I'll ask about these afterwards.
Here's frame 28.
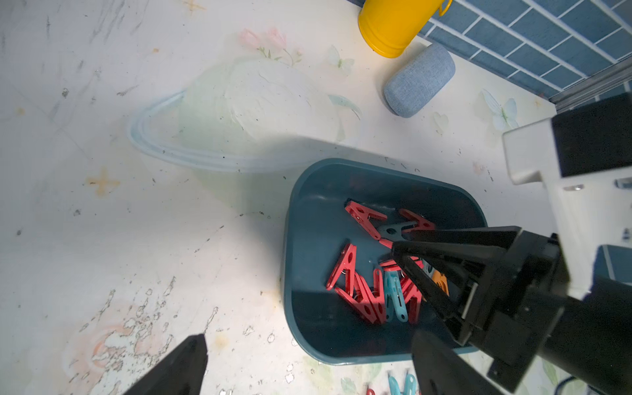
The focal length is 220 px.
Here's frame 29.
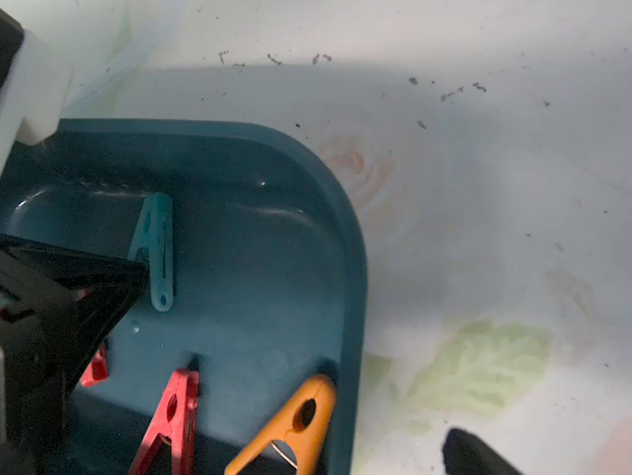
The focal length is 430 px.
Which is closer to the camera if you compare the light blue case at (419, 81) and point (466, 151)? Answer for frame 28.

the light blue case at (419, 81)

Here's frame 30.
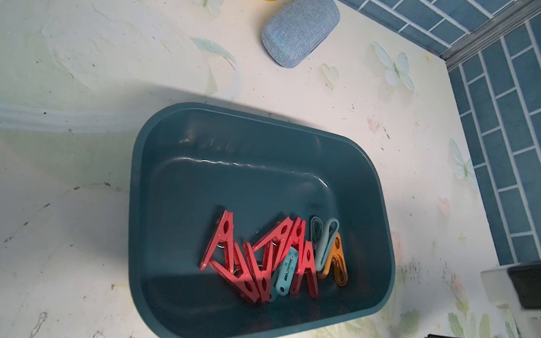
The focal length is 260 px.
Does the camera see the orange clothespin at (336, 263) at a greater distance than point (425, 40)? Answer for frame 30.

no

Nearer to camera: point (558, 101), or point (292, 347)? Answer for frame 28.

point (292, 347)

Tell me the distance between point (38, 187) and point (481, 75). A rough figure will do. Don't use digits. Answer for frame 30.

eighty-two centimetres

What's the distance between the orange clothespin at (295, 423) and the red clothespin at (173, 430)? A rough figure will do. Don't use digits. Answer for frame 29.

six centimetres

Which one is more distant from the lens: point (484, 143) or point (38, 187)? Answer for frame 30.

point (484, 143)

